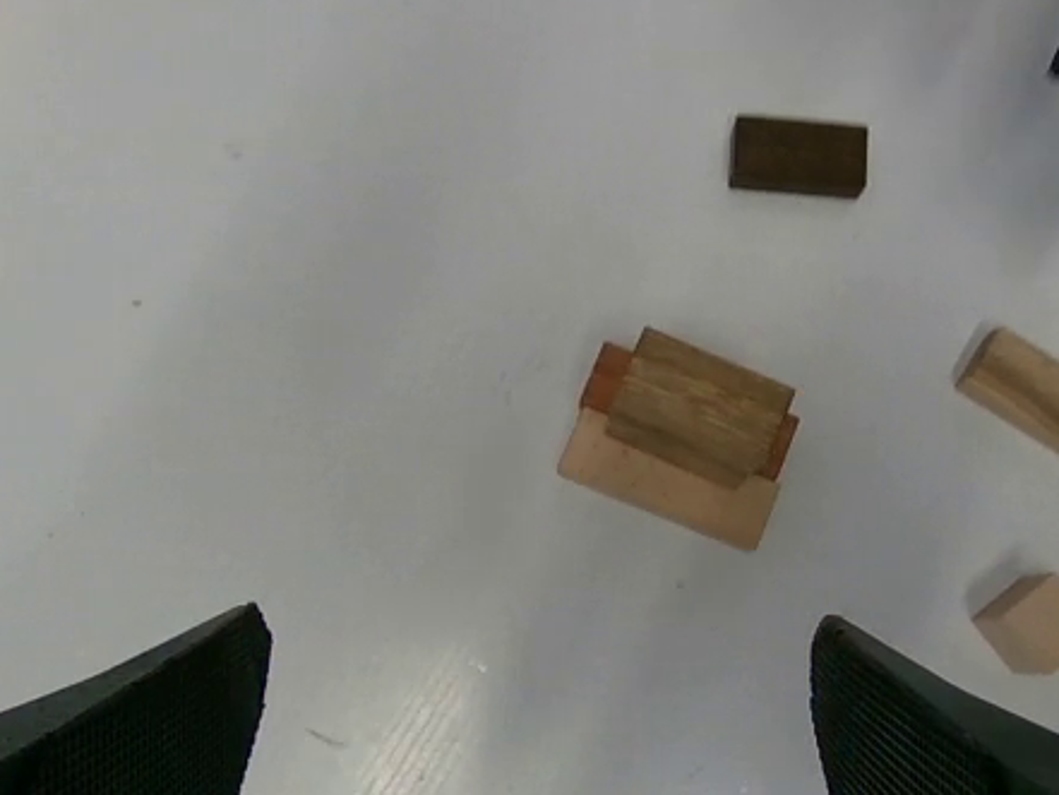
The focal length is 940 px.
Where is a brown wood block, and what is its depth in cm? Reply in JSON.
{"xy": [800, 157], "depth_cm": 41.6}
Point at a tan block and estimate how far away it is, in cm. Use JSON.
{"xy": [1036, 625], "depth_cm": 37.2}
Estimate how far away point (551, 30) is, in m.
0.439
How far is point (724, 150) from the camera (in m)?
0.431
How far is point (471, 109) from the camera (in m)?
0.433
